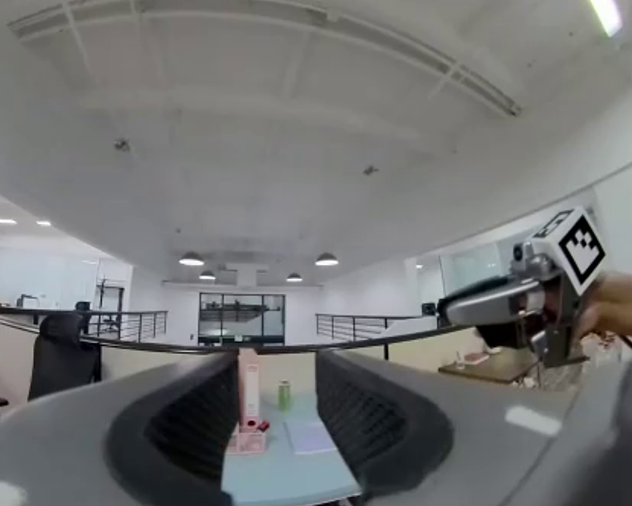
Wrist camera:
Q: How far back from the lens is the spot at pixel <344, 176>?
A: about 3.99 metres
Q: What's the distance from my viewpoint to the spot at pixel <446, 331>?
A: about 1.77 metres
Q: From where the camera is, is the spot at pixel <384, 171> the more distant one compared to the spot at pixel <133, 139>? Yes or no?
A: yes
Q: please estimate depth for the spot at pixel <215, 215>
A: about 4.82 metres
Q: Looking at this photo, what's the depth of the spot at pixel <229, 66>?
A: about 1.87 metres
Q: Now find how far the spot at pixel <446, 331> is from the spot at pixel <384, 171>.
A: about 3.01 metres
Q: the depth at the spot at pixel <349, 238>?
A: about 6.02 metres
